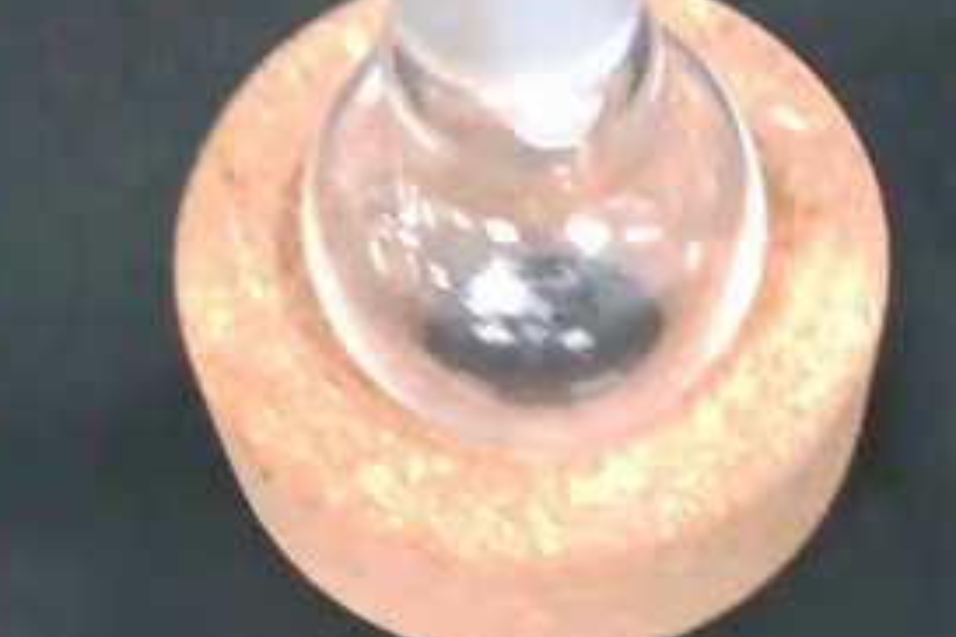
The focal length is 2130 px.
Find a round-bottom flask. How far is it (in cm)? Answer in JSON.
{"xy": [537, 208], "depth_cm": 21.2}
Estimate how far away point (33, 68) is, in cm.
27.6
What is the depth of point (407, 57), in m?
0.201
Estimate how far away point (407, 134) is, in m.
0.210
